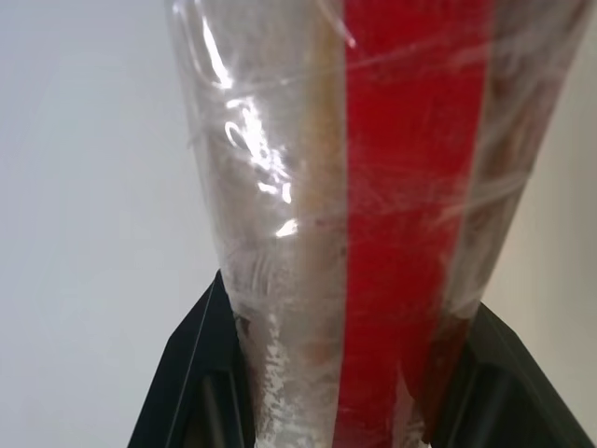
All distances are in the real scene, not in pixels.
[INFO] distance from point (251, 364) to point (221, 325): 1cm
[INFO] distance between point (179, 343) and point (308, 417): 3cm
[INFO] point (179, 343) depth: 7cm
